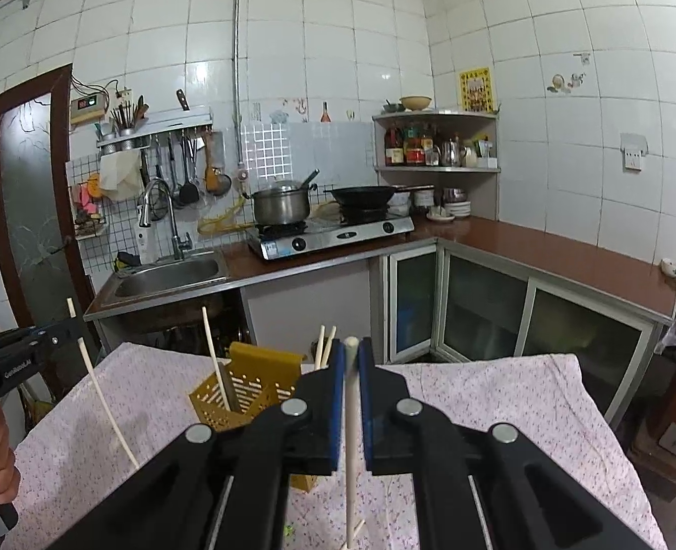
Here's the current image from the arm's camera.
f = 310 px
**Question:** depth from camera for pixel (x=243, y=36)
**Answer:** around 1235 millimeters

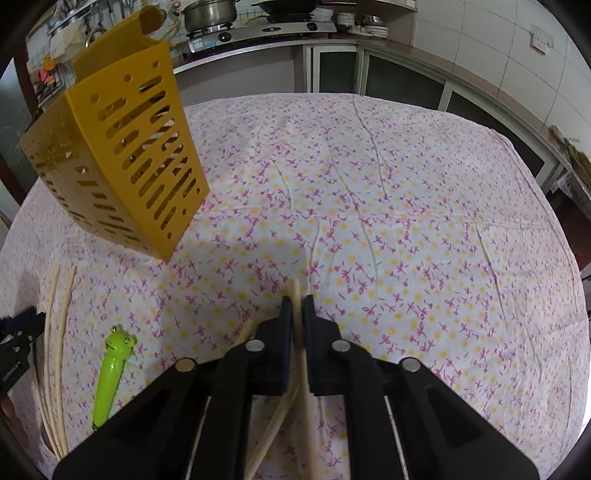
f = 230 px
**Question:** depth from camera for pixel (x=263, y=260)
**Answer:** around 142 millimeters

